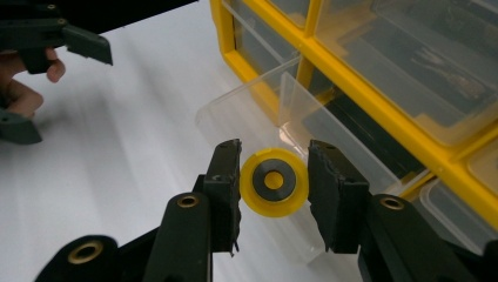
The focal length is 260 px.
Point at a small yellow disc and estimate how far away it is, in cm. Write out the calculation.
Pixel: (278, 179)
Edges: (274, 148), (274, 216)
Span in pixels = 216 − 148 = 68 px
Real span ≈ 2.3 cm
Distance = focal length × real span ÷ span in pixels = 260 × 2.3 ÷ 68 = 8.8 cm
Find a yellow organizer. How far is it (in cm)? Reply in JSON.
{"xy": [403, 58], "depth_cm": 13.5}
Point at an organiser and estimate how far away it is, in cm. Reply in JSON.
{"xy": [419, 45], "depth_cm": 12.5}
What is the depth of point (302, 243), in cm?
12.9
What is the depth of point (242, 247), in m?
0.23
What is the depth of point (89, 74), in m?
0.34
